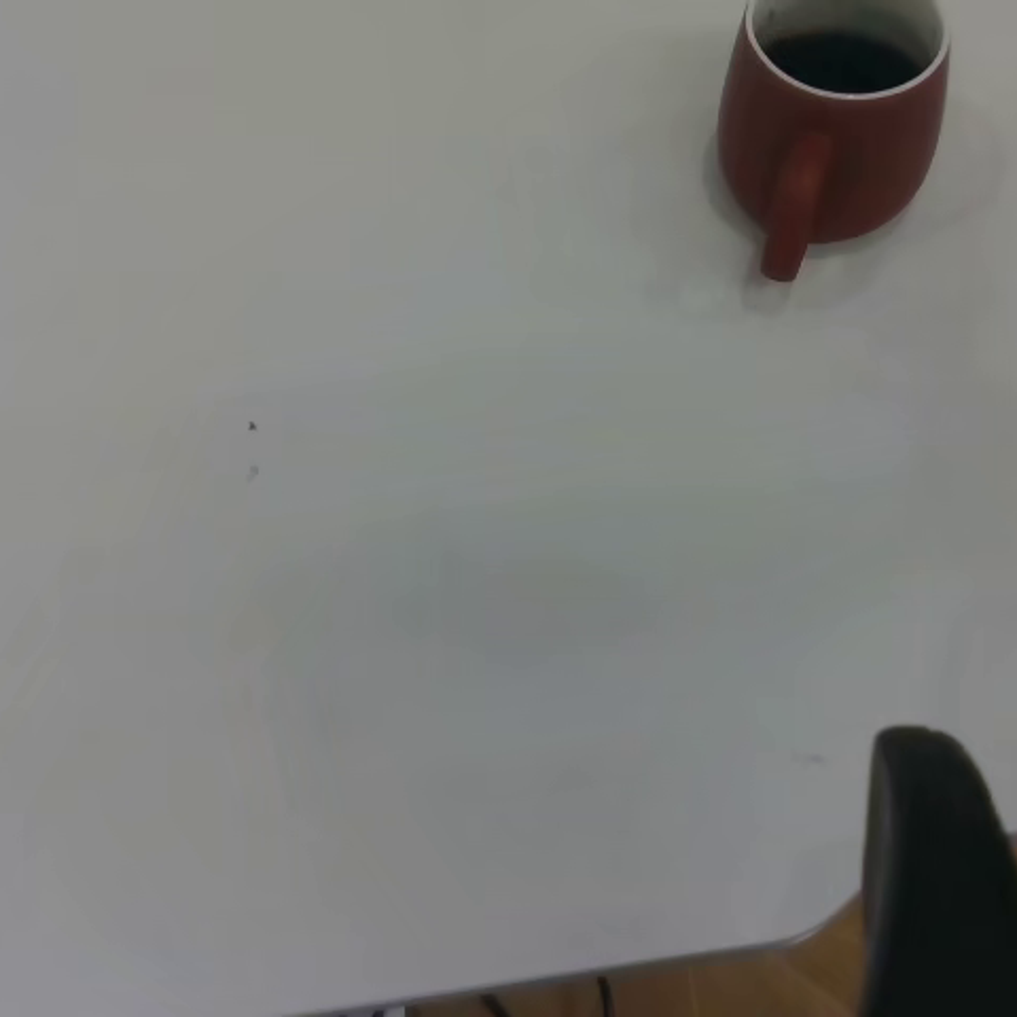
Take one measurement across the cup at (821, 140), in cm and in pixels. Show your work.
Actual span ≈ 9.2 cm
Edges: (719, 140), (937, 140)
Span in pixels = 937 - 719 = 218 px
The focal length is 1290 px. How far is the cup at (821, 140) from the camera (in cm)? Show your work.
Distance = focal length × actual span / span in pixels = 1290 × 9.2 / 218 = 54.4 cm
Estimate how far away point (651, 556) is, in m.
0.51
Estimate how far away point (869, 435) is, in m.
0.53
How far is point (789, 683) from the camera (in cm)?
48.7
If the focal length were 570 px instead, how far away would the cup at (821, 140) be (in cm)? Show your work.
Distance = focal length × actual span / span in pixels = 570 × 9.2 / 218 = 24.1 cm
